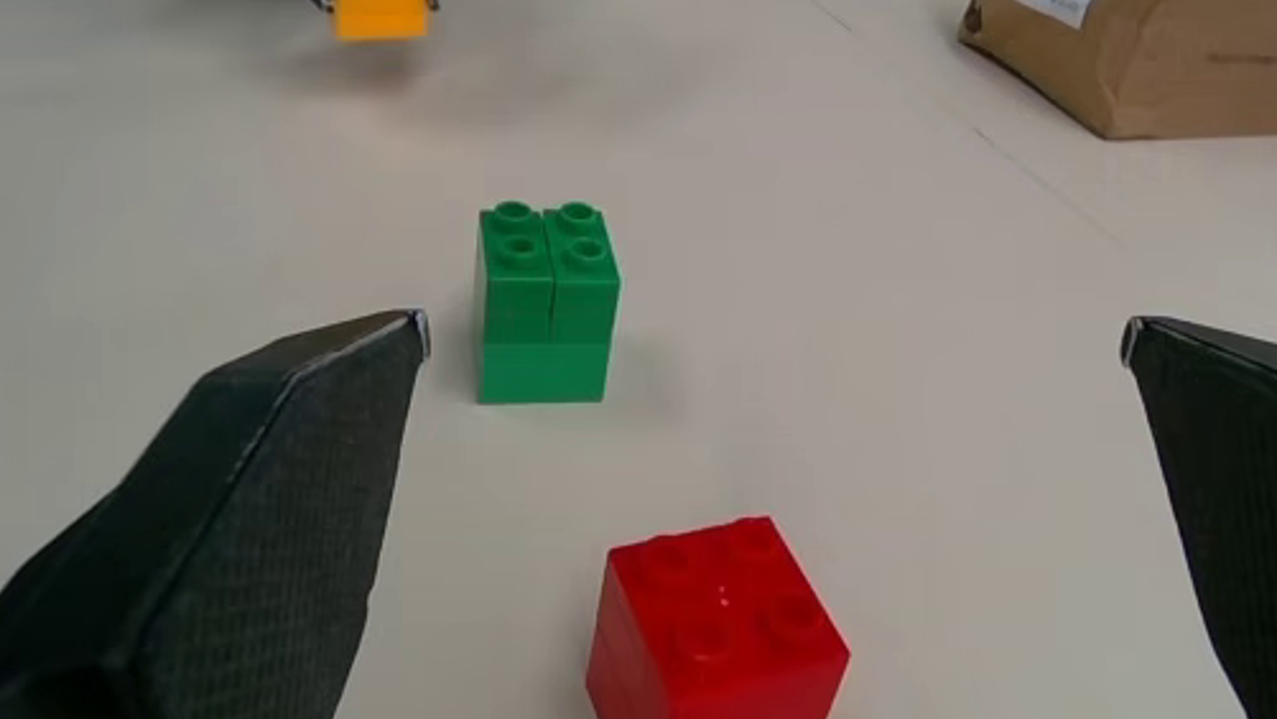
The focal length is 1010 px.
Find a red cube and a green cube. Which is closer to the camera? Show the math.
Red cube: at (714, 669), depth ≈ 15.3 cm
Green cube: at (549, 302), depth ≈ 23.7 cm
Comparison: 15.3 < 23.7
Answer: red cube
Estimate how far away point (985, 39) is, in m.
0.54
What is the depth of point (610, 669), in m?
0.17
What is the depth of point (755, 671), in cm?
15.4
